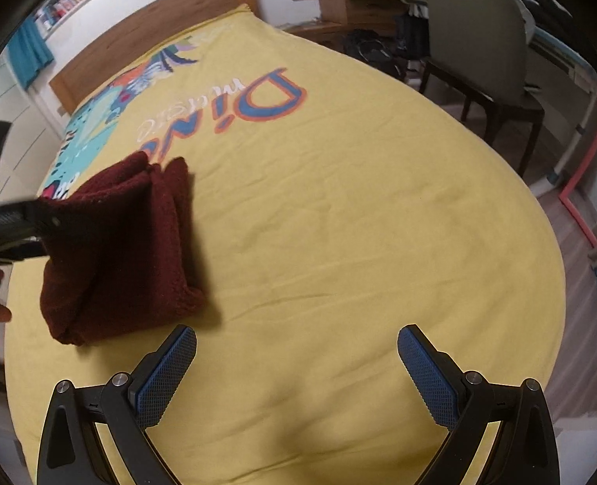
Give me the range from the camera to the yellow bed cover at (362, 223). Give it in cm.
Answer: Roughly 21.7 cm.
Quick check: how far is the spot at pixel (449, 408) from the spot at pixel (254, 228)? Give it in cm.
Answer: Roughly 21.4 cm.
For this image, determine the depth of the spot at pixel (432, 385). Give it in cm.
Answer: Roughly 6.7 cm.
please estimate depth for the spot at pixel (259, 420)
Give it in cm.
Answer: Roughly 15.3 cm.
